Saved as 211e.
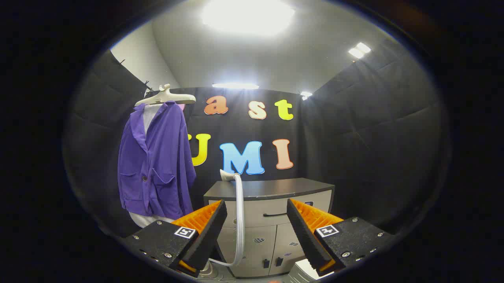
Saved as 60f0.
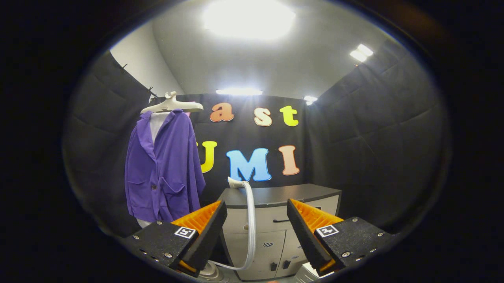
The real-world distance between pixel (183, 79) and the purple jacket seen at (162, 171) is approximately three hundred eighteen centimetres.
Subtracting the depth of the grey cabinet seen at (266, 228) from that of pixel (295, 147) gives seventy-two centimetres.
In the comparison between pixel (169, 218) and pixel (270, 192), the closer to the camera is pixel (169, 218).
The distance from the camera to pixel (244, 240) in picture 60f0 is thirty-six centimetres.
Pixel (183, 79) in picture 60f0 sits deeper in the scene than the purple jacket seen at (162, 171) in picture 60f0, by two hundred two centimetres.
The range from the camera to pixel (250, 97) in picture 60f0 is one hundred twenty-seven centimetres.
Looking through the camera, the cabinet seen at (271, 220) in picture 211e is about thirty-nine centimetres away.
